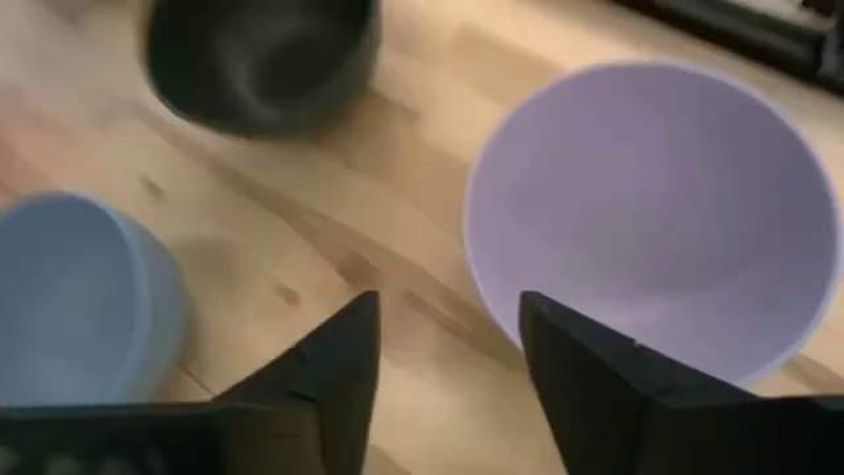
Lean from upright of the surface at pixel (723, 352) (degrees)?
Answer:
17 degrees
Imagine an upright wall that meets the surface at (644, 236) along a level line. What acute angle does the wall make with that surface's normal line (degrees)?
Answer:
23 degrees
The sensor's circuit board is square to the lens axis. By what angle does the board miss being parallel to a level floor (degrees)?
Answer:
14 degrees
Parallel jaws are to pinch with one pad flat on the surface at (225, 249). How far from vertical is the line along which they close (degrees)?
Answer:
0 degrees
